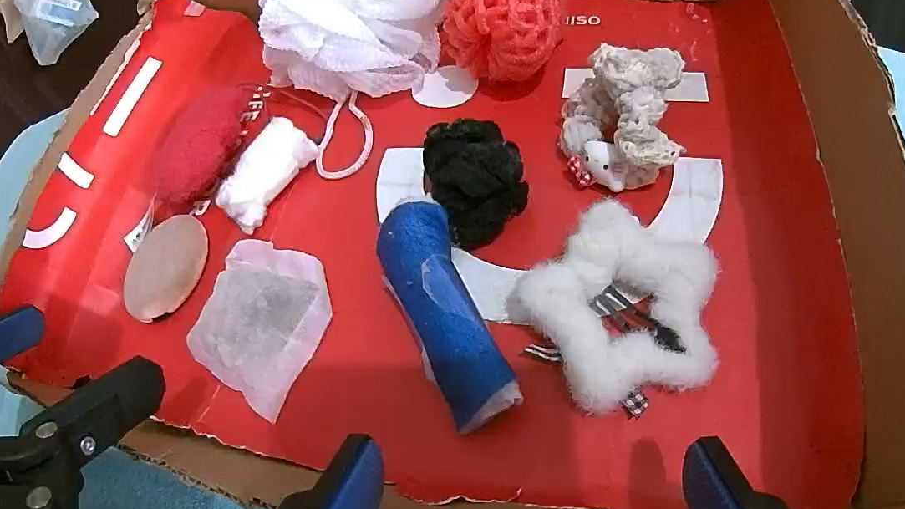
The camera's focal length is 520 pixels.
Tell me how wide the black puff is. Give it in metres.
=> 0.031
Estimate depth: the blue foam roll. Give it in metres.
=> 0.146
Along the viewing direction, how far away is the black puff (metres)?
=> 0.158
